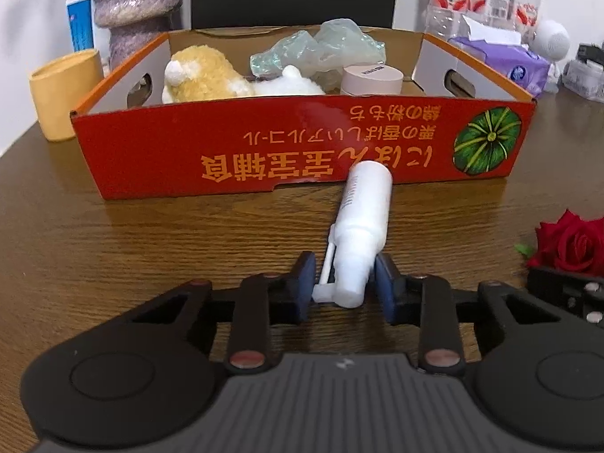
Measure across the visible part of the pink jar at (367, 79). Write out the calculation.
Actual size ~ 5.3 cm
Edges: (342, 80), (403, 79)
Size in the image = sqrt((403 - 342)**2 + (80 - 79)**2) = 61 px
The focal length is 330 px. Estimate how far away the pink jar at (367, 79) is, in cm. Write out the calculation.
Depth = focal length * actual size / size in the image = 330 * 5.3 / 61 = 28.7 cm
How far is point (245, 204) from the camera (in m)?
0.21
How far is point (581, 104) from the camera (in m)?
0.50
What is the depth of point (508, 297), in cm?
8.5
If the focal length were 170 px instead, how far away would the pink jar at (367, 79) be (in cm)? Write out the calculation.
Depth = focal length * actual size / size in the image = 170 * 5.3 / 61 = 14.8 cm
